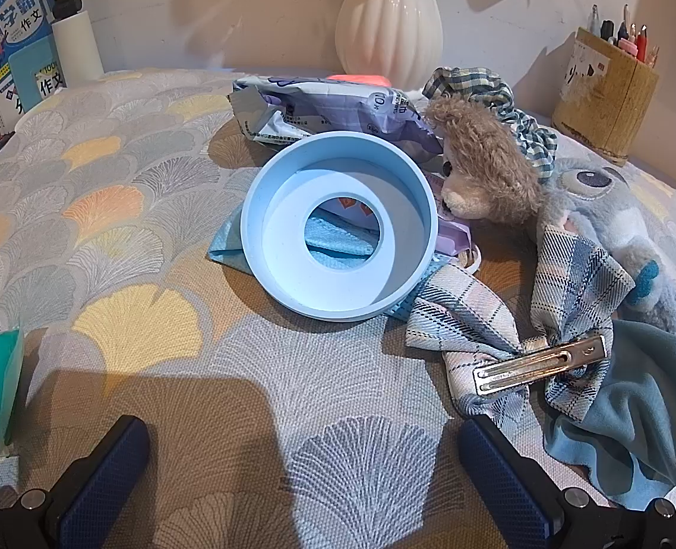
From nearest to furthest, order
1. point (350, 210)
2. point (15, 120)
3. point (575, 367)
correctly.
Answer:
1. point (575, 367)
2. point (350, 210)
3. point (15, 120)

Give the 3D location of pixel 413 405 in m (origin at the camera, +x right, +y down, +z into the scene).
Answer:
(0.025, 0.042, 0.112)

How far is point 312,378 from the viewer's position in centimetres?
11.7

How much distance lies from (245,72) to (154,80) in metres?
0.098

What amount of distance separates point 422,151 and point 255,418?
0.139 metres

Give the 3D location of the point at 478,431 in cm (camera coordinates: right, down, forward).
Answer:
(4.1, 4.4, 9.3)

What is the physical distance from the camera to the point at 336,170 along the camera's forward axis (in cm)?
13.8

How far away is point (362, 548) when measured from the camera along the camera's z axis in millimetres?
81

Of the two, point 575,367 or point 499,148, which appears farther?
point 499,148

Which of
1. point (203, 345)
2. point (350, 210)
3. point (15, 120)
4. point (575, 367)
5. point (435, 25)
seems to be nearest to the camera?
point (575, 367)

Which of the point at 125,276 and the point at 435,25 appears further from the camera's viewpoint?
the point at 435,25

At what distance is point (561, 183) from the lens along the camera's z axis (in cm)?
13.3

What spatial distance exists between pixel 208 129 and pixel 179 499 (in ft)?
0.739

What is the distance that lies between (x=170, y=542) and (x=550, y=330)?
0.137 m

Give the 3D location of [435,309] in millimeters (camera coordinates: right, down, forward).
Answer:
(33, 11, 119)

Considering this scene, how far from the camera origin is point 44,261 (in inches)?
5.65

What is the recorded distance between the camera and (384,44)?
0.247 meters

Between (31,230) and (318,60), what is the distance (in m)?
0.327

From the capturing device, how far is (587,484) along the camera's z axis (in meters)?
0.093

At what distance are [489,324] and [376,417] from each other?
4.7 cm

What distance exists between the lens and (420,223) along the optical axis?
126 millimetres

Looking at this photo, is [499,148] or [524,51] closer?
[499,148]

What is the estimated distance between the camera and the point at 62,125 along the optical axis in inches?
9.56
